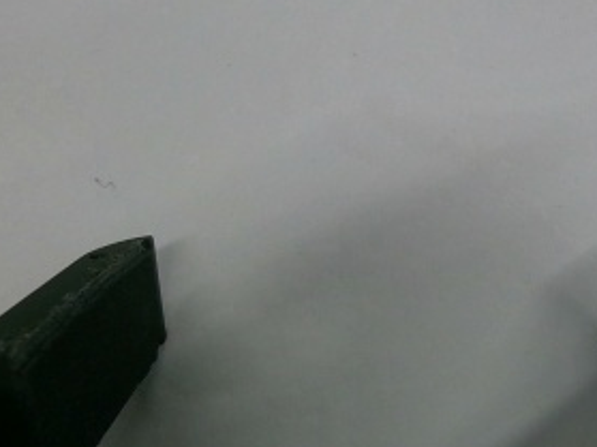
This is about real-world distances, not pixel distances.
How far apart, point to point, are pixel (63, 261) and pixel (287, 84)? I get 0.073 metres.
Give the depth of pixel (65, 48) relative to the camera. I'd estimate 0.147 metres.
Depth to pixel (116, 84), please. I'd say 0.138 metres.
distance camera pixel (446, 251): Depth: 0.106 metres.
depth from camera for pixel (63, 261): Approximately 0.115 metres.
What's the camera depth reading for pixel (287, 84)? Depth: 0.131 metres.
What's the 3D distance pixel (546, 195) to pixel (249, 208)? Close to 0.073 metres.
